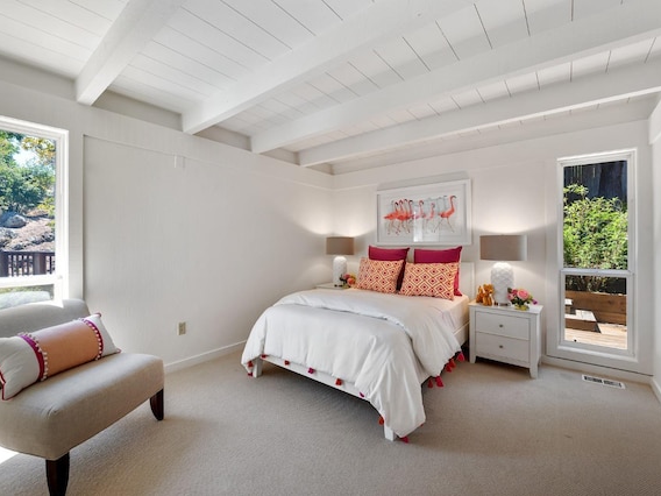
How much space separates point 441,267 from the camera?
325 cm

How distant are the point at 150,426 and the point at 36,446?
2.30 feet

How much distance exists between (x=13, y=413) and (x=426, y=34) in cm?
299

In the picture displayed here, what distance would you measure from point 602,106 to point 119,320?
4.65 meters

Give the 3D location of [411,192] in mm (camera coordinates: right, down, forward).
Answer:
(1045, -714, 3945)

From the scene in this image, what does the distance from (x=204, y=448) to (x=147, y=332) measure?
1368 millimetres

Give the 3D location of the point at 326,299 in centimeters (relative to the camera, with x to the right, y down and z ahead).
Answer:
(-4, 46, 273)

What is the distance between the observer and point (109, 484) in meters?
1.57

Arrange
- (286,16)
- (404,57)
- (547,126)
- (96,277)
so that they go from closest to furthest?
(286,16)
(404,57)
(96,277)
(547,126)

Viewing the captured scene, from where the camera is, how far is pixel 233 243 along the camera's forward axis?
3.41 metres

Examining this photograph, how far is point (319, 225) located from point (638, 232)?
3.39m

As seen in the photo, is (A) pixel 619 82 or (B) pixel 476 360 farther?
(B) pixel 476 360

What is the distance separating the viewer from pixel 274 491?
1523 mm

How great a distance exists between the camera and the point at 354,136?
3.69 m

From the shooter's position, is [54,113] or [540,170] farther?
[540,170]

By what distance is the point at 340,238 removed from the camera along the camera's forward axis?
14.0 ft

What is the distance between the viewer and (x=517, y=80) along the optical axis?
93.0 inches

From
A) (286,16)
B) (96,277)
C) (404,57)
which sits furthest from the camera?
(96,277)

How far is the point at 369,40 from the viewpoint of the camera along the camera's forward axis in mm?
1631

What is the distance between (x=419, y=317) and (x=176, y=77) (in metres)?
2.63

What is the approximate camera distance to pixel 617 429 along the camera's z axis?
6.50 feet

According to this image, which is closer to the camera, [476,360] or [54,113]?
[54,113]

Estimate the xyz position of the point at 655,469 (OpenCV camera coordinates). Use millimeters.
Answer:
(1738, 1184, 1632)
